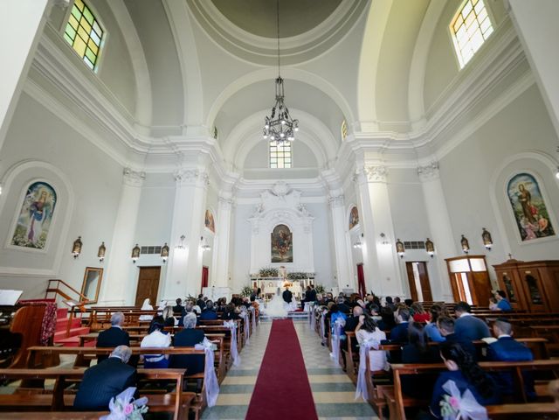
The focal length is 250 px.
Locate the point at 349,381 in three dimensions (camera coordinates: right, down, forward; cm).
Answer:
(111, 271, 390)

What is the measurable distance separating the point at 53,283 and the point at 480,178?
43.8 ft

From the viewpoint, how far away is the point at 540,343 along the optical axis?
3.33 meters

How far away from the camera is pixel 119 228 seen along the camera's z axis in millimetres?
9859

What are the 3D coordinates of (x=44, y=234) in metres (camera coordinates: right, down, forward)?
(-6.49, 0.66, 6.85)

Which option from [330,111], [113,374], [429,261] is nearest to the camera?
[113,374]

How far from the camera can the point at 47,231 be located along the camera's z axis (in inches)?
273

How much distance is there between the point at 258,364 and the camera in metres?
4.77

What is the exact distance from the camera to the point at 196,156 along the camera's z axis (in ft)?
35.5

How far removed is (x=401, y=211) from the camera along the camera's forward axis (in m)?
10.3

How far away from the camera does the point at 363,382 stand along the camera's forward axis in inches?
127

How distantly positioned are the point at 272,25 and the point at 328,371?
45.2 feet

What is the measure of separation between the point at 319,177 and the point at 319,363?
1291 cm

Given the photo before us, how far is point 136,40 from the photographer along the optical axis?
10117 mm

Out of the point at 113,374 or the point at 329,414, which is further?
the point at 329,414

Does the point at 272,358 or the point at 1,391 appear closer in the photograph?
the point at 1,391

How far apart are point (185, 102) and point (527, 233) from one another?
1285cm

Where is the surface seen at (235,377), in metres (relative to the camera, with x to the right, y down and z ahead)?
(-0.74, 2.82, 4.18)

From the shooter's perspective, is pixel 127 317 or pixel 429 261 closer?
pixel 127 317

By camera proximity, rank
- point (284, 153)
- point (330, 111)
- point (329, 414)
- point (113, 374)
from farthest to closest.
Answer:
1. point (284, 153)
2. point (330, 111)
3. point (329, 414)
4. point (113, 374)

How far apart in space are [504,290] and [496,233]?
1.78 metres

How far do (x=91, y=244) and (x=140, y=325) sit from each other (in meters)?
4.66

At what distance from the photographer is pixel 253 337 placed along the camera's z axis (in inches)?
287
